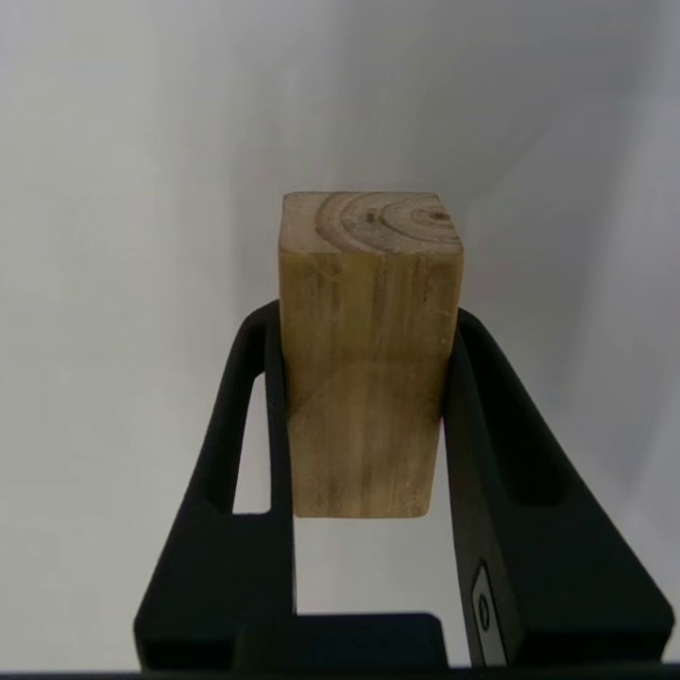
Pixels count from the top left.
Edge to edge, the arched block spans 2.7 centimetres.
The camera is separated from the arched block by 10.1 centimetres.
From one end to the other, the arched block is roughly 6.2 centimetres.
